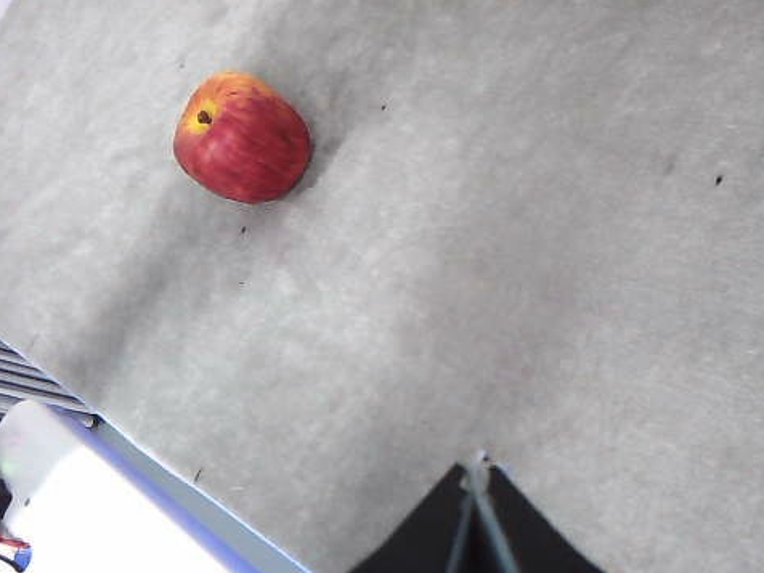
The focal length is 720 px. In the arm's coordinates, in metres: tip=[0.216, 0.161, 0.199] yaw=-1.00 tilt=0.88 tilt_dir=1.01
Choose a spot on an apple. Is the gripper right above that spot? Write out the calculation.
Apple: at (239, 137)
Spot straight below the gripper: (695, 570)
Gap right in the picture ≈ -0.214 m
Gap up in the picture ≈ 0.236 m
Picture right, in the arm's axes = (cos(yaw), sin(yaw)) = (cos(-1.00), sin(-1.00)) = (0.540, -0.841)
Picture up, in the arm's axes = (-sin(yaw), cos(yaw)) = (0.841, 0.540)
Move = gap right · picture right + gap up · picture up = -0.214 · (0.540, -0.841) + 0.236 · (0.841, 0.540) = (0.083, 0.307) m
Goal = tip + move = (0.216, 0.161) + (0.083, 0.307) = (0.299, 0.468) m
Length of the move = √(0.083² + 0.307²) = 0.318 m
Lined up (within 0.02 m)? 0.318 ≥ 0.02, so no
